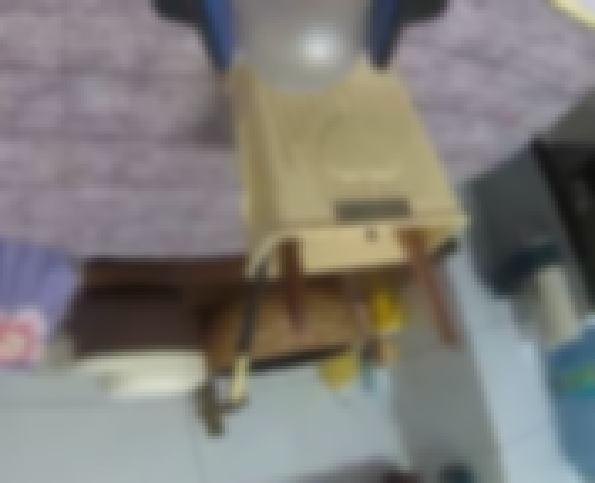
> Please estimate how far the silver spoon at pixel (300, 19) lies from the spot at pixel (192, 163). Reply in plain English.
It's about 355 millimeters.
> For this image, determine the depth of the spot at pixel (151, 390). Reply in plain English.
Looks like 704 millimeters.
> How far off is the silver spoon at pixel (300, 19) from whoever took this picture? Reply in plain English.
I'd say 106 millimeters.
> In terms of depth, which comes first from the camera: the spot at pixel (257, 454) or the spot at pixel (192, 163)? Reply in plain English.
Looks like the spot at pixel (192, 163).
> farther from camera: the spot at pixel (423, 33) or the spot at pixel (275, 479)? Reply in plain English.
The spot at pixel (275, 479) sits farther back.
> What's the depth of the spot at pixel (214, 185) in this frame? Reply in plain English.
Maybe 493 millimeters.
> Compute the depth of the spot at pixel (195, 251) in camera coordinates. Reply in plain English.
It's 656 millimeters away.
